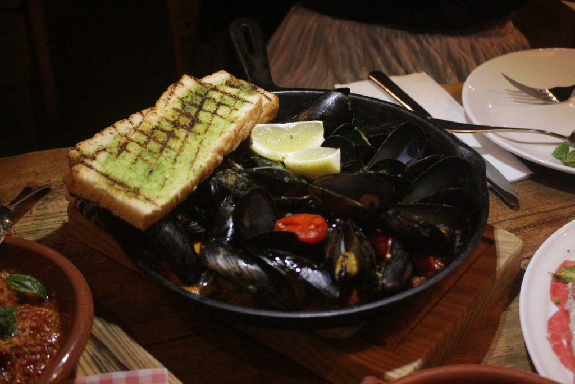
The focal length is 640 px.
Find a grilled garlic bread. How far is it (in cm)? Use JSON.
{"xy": [137, 117], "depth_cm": 44.3}
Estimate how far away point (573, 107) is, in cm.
55.1
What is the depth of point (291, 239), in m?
0.34
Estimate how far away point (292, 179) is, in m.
0.38
